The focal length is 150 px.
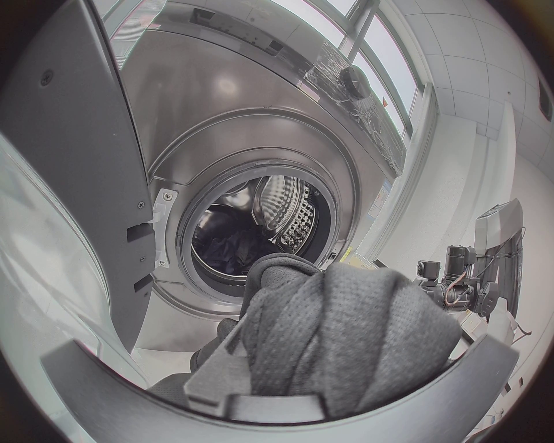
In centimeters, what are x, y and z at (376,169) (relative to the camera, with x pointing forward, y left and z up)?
(28.5, -22.4, 11.5)

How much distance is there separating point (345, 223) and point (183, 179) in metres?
0.334

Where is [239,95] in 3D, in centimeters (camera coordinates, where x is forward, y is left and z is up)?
(13.8, 4.3, 14.4)

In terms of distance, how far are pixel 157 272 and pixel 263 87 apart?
31.2cm

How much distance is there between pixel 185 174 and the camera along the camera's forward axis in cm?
16.2

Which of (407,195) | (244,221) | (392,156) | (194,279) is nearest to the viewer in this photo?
(194,279)

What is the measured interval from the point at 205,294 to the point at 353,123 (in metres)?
0.408

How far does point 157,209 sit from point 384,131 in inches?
16.53

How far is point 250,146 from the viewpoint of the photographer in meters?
0.179

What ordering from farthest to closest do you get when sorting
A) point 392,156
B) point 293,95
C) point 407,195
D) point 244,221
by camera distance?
point 407,195 → point 244,221 → point 392,156 → point 293,95

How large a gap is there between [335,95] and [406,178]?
2.079m

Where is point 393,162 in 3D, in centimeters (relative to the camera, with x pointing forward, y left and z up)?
(29.1, -28.5, 14.1)

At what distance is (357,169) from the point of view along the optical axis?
264 millimetres

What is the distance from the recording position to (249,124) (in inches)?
6.40

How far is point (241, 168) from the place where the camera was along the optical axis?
7.26 inches

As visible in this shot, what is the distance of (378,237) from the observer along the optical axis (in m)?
1.719

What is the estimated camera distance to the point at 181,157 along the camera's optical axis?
0.493 feet

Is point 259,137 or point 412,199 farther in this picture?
point 412,199

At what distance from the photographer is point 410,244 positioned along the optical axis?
1.739 m

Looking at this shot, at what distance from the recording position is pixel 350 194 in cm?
29.4

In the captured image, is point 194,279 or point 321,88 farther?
point 194,279

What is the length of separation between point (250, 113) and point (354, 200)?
0.882 ft

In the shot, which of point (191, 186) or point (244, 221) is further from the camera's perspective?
point (244, 221)
